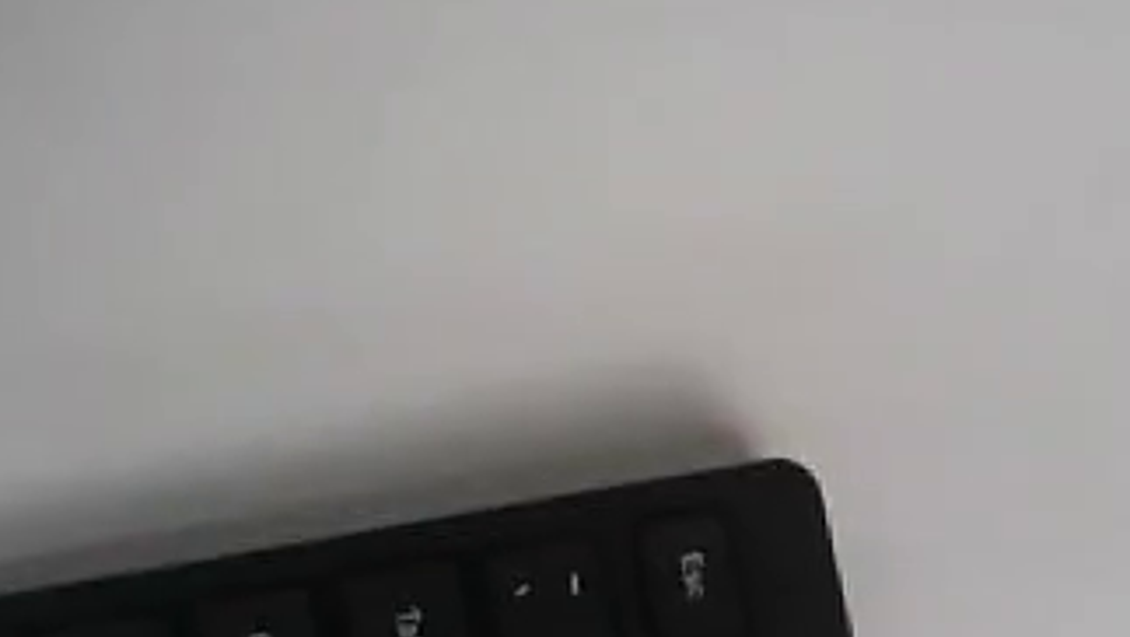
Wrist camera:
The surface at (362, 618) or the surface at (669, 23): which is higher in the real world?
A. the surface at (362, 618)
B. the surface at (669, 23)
A

